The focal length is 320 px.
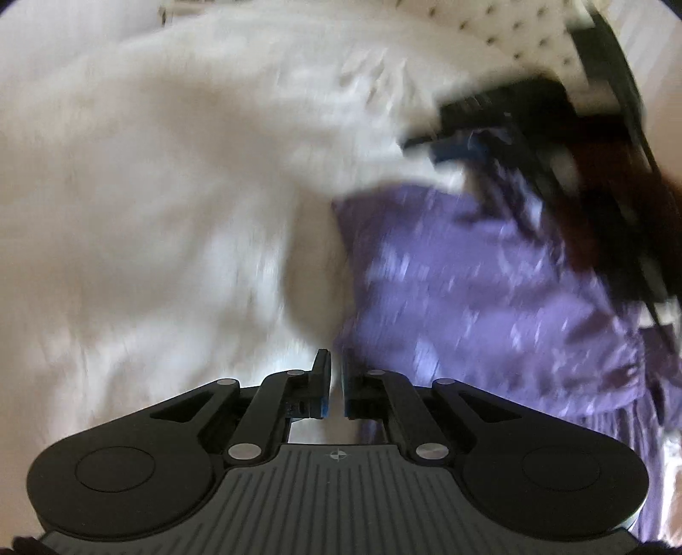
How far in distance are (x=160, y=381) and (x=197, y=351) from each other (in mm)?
30

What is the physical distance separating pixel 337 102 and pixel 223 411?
388 mm

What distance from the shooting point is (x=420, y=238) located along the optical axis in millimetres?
242

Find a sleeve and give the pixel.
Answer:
(517,194)

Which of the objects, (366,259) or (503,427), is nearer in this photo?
(503,427)

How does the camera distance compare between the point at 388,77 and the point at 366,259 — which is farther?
the point at 388,77

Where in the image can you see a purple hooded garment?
[469,290]

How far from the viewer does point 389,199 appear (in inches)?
10.23

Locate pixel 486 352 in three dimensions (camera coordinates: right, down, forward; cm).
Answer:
(10.5, 4.6, 21.0)

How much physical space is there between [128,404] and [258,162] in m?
0.22

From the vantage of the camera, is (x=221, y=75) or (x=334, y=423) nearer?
(x=334, y=423)

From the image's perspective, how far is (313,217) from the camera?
251 mm

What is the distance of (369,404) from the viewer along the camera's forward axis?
0.10m

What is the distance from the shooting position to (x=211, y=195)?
233 millimetres

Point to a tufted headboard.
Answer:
(489,30)

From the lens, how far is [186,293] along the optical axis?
0.626ft

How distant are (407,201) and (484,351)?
0.14 m

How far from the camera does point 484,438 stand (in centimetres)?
6.3

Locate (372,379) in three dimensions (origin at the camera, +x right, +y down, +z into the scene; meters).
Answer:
(0.011, 0.030, 0.104)

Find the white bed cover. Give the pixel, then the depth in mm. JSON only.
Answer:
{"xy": [149, 213], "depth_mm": 206}

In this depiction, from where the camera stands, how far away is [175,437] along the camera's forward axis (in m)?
0.06
